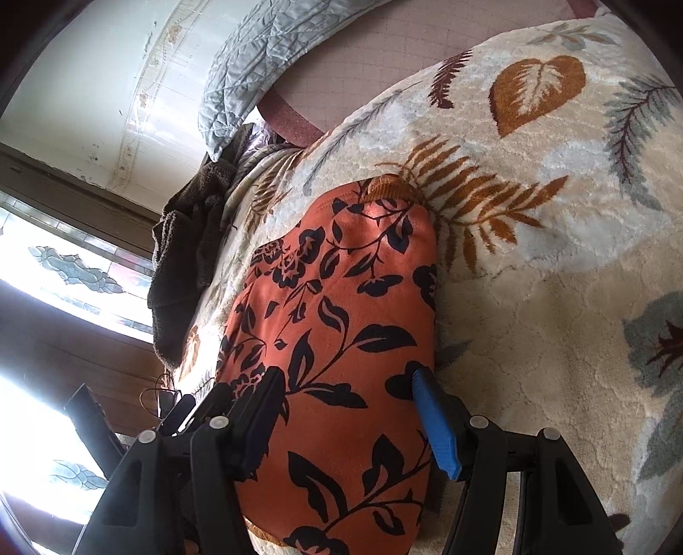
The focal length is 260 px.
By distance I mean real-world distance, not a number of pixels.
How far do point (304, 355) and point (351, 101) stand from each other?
47.9 centimetres

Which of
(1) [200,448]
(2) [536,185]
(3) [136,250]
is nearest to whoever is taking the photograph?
(1) [200,448]

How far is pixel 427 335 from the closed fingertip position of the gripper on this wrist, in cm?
4.9

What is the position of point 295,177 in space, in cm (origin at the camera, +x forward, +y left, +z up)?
(43.2, 9.2, 22.4)

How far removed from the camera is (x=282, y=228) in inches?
15.02

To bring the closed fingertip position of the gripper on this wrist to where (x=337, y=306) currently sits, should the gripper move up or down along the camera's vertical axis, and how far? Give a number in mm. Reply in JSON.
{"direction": "up", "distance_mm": 33}

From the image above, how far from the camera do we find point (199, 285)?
0.561 meters

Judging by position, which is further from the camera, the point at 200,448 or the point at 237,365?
the point at 237,365

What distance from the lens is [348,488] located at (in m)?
0.110

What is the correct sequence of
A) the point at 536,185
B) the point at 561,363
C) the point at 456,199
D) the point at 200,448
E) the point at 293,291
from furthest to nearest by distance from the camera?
the point at 293,291 → the point at 456,199 → the point at 536,185 → the point at 561,363 → the point at 200,448

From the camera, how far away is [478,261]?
156mm

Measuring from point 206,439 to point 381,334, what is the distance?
101mm

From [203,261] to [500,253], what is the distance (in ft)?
1.965

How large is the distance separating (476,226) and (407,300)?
0.079 metres

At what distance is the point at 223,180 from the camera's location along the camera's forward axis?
0.564 m

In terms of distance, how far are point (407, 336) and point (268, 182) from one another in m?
0.485

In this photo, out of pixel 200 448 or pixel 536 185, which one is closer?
pixel 200 448

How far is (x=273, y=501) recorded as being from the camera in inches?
4.34

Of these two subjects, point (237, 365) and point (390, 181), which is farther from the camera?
point (237, 365)

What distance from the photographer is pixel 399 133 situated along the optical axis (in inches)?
10.16

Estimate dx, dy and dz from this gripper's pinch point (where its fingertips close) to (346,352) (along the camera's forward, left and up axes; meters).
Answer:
(0.016, 0.001, 0.008)

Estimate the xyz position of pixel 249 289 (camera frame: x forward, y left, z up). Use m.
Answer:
(0.266, 0.103, 0.012)

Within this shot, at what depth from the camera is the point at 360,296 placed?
0.164 meters

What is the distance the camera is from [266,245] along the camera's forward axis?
31.3cm

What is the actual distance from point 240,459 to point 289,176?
0.484 m

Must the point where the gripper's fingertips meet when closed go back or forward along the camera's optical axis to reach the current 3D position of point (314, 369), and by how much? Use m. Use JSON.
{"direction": "forward", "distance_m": 0.023}

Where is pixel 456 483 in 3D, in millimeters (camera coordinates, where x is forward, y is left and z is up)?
(115, -64, -106)
